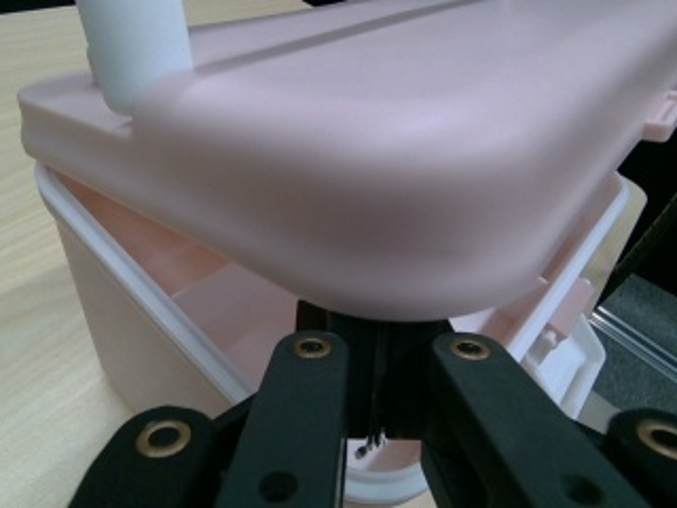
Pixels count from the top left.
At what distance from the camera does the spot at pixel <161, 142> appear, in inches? 3.5 in.
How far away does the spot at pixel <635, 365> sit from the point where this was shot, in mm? 1235 mm.
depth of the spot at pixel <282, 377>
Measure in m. 0.065 m.
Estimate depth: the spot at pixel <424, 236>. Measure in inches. 2.8 in.
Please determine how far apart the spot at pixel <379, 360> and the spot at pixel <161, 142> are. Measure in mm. 59 mm.
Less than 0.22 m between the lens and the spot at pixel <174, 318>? Yep.
